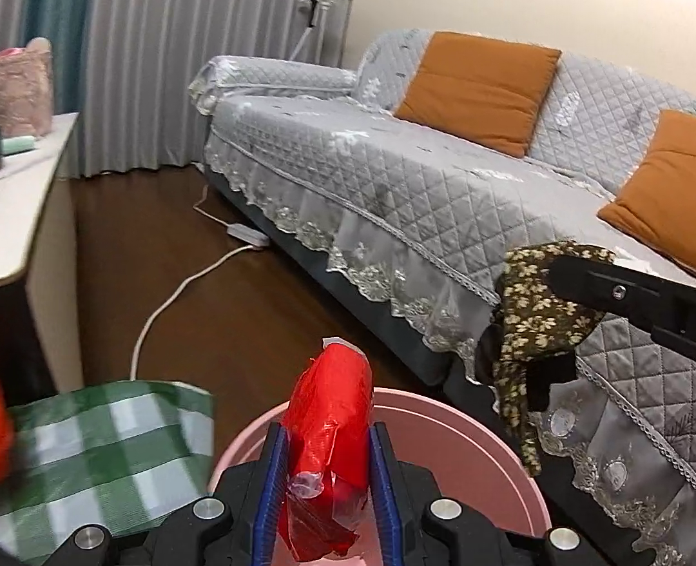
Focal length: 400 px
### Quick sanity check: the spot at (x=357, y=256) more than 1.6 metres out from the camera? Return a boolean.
false

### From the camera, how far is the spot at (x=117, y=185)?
Estimated at 160.2 centimetres.

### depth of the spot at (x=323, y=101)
About 151.3 centimetres from the camera.

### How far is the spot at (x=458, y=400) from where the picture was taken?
Approximately 64.3 centimetres.

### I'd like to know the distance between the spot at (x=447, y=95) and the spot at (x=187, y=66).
Somewhere around 132.9 centimetres.

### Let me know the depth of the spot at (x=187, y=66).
Close to 169.1 centimetres.

